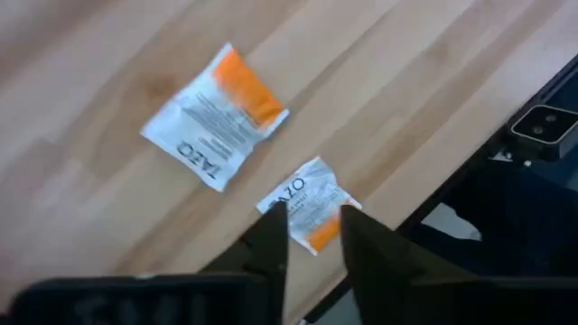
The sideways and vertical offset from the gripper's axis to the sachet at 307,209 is 0.3 cm to the right and 6.8 cm down.
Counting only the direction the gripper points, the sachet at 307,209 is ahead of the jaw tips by 13.0 cm.
